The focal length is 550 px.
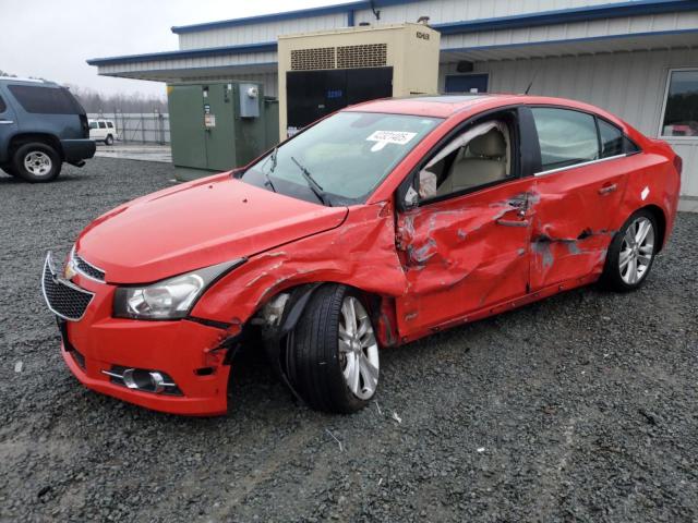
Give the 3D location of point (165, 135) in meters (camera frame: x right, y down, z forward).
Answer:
(-10.75, -7.37, 32.16)

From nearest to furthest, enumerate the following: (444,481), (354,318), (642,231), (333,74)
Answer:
(444,481) < (354,318) < (642,231) < (333,74)

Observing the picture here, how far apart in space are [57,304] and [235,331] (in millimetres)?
979

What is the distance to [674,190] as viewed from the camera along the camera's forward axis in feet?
15.3

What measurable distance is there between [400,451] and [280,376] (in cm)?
66

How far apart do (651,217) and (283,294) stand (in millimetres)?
3463

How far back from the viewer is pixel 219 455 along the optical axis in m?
2.49

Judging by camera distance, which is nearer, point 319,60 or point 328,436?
point 328,436

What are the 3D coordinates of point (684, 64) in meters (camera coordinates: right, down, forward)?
(5.37, -3.15, 8.80)

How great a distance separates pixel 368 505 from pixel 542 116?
2826mm

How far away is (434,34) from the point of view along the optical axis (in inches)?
308

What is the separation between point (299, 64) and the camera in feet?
27.0

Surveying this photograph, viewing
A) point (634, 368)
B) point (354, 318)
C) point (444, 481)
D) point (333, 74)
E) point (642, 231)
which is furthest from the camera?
point (333, 74)

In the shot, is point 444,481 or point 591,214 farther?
point 591,214

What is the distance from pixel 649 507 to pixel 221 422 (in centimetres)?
192

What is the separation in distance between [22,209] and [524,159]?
753cm

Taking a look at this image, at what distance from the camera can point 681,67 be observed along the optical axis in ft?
28.9

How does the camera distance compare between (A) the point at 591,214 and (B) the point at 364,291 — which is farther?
(A) the point at 591,214

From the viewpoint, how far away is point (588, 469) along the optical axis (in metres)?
2.46

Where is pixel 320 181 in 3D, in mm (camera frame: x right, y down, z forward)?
(-168, -467, 3203)

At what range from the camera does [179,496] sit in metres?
2.24

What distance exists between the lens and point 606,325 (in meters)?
4.01

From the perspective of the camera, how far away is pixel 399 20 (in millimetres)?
12523
